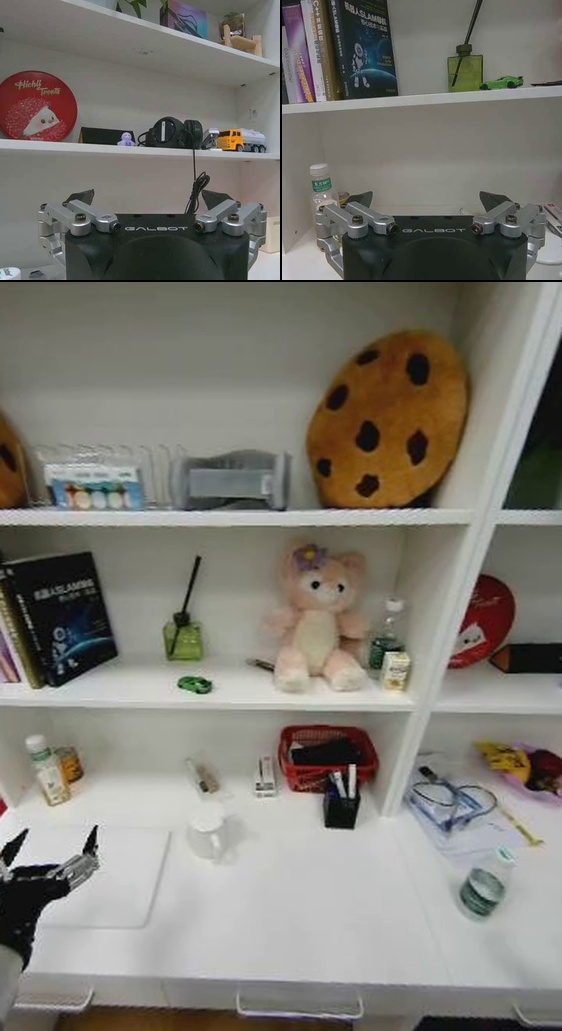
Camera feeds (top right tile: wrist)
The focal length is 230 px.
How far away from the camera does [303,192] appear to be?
0.611 meters

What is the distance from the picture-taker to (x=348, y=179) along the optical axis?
744 mm

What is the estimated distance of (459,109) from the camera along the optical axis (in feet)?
2.213

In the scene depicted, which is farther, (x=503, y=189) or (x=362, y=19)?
(x=503, y=189)

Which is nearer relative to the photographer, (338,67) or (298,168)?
(338,67)

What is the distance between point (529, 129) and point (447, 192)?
29.9 cm

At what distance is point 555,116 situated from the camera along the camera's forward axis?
2.164 feet

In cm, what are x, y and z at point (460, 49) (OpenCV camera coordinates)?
(9.8, -22.8, 60.2)

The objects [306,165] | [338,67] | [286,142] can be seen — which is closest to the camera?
[338,67]

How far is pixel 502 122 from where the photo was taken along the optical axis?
674 millimetres

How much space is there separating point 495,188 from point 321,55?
1.904ft

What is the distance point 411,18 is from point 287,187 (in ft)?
1.738

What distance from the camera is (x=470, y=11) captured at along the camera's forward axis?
2.020 ft

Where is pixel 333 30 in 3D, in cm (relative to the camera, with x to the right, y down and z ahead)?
(-17.8, -21.9, 46.9)

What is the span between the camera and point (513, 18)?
2.015 ft

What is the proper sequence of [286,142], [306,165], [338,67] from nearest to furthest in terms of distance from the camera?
[338,67]
[286,142]
[306,165]

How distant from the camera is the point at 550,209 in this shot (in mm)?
638

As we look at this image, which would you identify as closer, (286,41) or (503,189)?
(286,41)

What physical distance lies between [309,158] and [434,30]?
48.8cm

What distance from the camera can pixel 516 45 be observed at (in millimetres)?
628

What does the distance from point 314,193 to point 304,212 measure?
0.138 meters

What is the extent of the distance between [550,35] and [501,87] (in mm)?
289

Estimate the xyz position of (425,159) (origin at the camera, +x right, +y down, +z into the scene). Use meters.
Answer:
(0.011, 0.060, 0.712)
